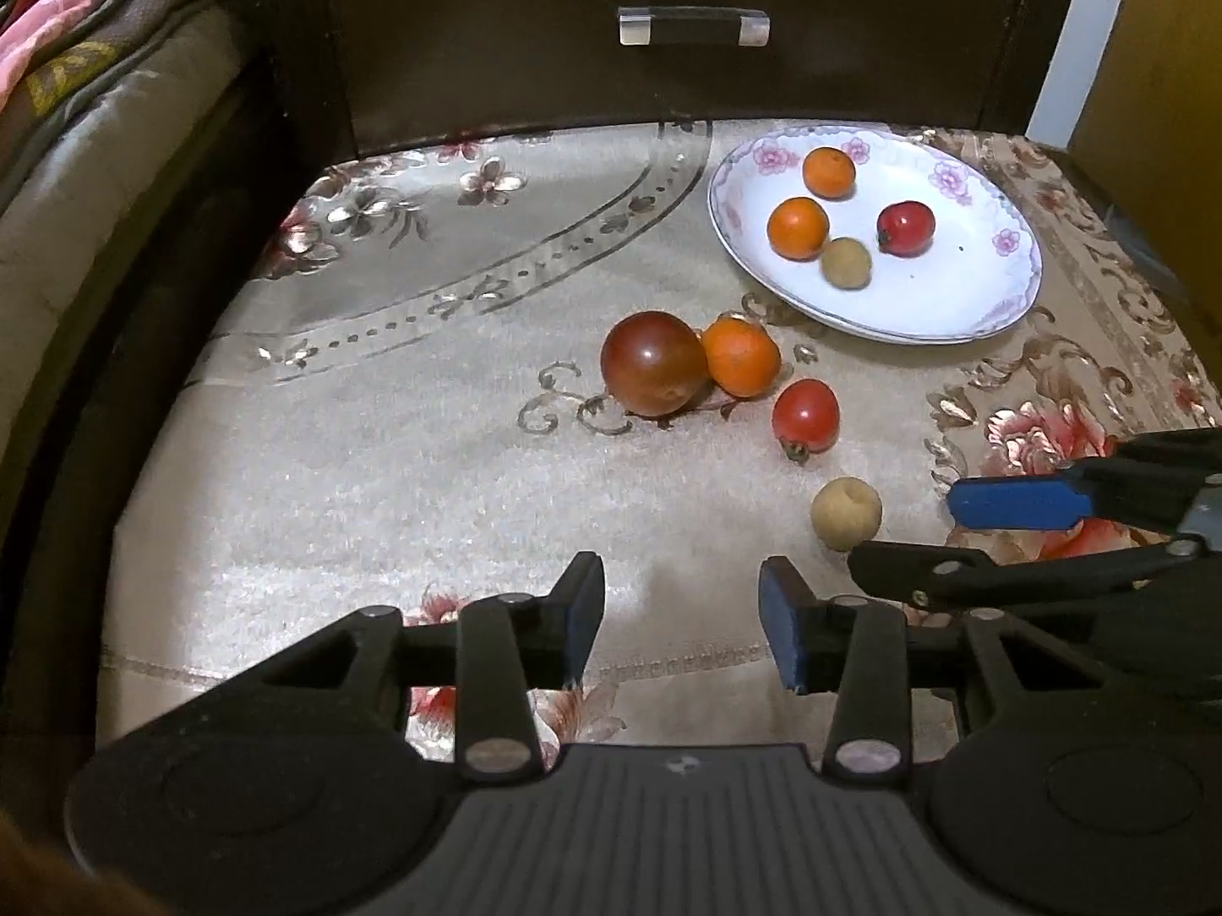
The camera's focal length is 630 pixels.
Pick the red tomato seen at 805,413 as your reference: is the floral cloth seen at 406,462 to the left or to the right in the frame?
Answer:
left
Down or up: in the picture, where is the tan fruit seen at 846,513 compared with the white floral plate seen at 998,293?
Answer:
down
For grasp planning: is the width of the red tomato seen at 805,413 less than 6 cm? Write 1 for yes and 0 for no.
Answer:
1
